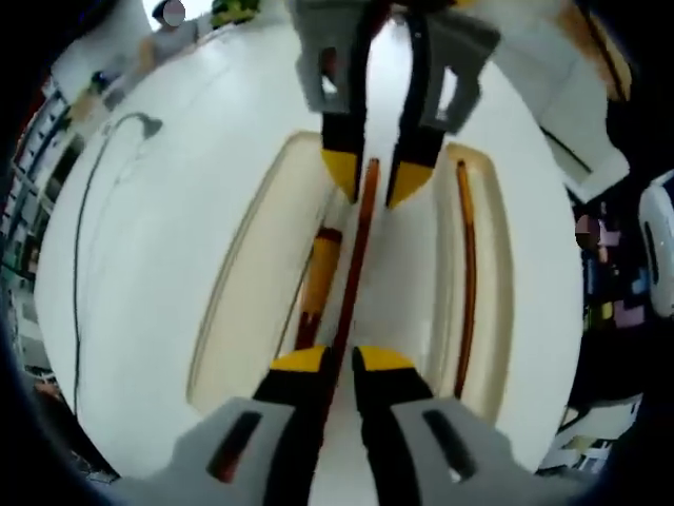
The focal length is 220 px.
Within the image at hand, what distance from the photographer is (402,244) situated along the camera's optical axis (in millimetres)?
140

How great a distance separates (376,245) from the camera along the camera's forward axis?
14.0 cm

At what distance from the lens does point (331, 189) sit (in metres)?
0.154

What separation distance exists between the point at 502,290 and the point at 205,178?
255mm

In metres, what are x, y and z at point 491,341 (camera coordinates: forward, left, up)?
(0.117, -0.102, -0.062)

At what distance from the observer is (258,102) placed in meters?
0.199

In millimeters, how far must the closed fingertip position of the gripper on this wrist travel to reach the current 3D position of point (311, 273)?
40

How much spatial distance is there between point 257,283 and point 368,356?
0.081 metres

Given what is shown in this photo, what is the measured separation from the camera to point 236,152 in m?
0.170

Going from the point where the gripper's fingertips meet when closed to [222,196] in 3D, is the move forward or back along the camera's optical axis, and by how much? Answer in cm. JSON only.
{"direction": "forward", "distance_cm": 2.9}

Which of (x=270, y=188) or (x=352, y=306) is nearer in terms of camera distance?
(x=352, y=306)

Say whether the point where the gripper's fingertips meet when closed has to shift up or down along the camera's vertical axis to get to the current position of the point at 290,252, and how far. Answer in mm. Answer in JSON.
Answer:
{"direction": "up", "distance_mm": 49}

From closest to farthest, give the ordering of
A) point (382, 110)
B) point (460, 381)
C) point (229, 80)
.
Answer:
point (460, 381)
point (382, 110)
point (229, 80)

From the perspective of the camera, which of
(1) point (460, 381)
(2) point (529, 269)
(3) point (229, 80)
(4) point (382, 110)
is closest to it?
(1) point (460, 381)

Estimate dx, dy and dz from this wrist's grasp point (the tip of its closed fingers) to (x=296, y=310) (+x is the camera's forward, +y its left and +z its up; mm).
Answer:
(0, 25, 15)

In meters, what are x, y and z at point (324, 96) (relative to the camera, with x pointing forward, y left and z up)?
(0.084, 0.008, 0.071)

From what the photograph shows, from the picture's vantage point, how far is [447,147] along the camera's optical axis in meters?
0.151

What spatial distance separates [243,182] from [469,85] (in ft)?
0.539

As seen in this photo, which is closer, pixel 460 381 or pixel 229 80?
pixel 460 381

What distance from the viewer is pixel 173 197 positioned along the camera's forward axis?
0.507 ft

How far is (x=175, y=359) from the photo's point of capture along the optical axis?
0.109 metres

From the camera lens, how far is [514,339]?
0.385 feet

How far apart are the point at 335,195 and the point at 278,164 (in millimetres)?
56

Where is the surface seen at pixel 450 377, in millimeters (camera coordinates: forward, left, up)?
(110, -68, -80)

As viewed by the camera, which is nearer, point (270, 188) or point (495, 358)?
point (495, 358)

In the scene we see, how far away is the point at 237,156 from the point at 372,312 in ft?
0.554

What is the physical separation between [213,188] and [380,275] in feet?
0.491
